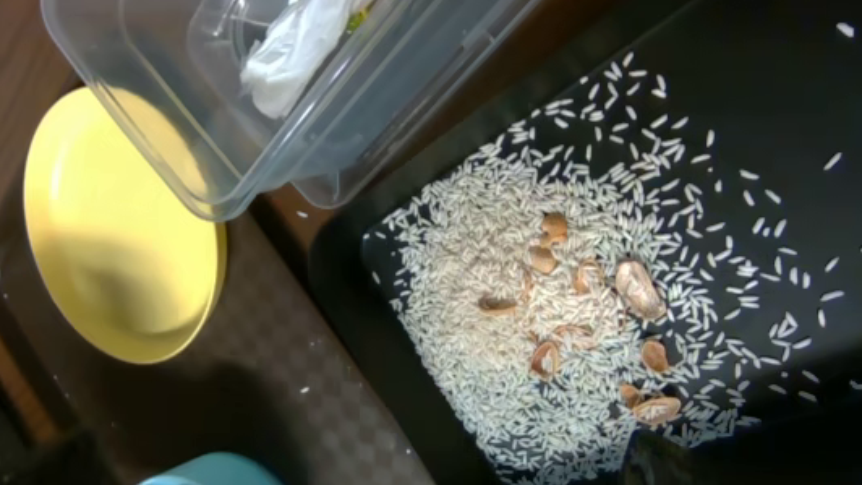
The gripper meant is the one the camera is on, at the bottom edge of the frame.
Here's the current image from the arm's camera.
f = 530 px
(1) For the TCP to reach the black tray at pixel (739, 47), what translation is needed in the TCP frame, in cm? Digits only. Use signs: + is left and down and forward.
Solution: -14, -7, 14
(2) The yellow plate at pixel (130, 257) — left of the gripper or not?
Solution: Yes.
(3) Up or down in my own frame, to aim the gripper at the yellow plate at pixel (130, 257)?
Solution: down
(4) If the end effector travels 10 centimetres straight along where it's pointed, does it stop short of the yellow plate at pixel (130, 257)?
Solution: Yes.
